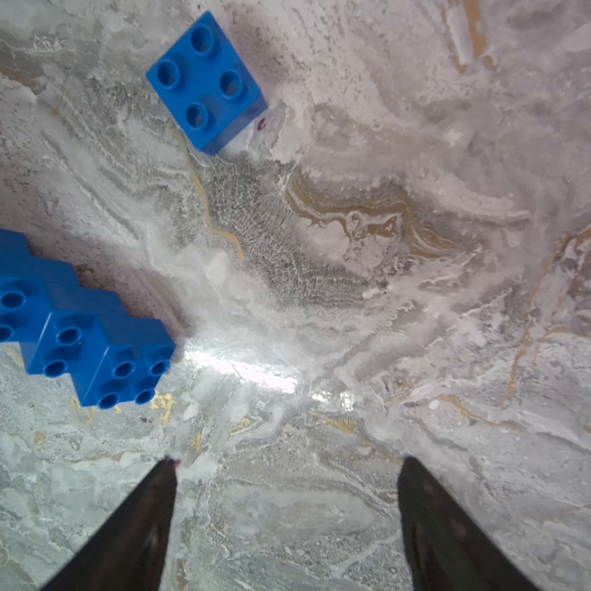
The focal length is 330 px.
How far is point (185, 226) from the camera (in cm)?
15.5
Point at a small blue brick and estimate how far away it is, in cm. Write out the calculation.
Location: (201, 79)
Edges: (170, 111), (242, 61)
Apparent span = √((242 - 170)² + (111 - 61)²) = 88 px
Physical span ≈ 3.1 cm
Distance = focal length · physical span / apparent span = 330 · 3.1 / 88 = 11.6 cm
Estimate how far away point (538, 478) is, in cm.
17.2
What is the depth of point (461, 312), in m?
0.154
